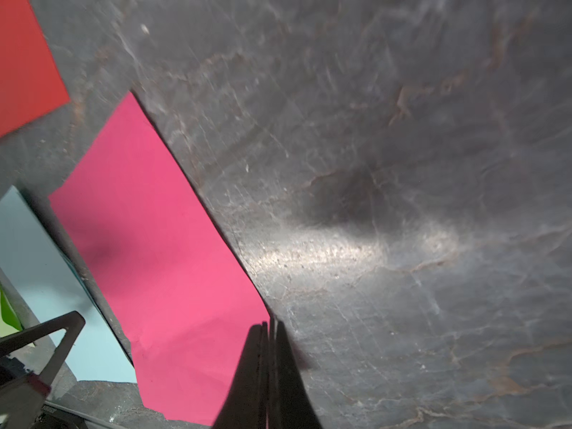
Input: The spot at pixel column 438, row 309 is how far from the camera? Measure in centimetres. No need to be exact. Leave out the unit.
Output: 13
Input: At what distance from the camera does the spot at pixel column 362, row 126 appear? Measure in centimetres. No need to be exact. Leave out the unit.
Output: 11
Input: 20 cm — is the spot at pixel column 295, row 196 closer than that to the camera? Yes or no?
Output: Yes.
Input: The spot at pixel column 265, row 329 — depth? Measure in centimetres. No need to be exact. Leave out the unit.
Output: 9
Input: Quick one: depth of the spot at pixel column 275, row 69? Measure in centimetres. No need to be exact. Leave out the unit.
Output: 11
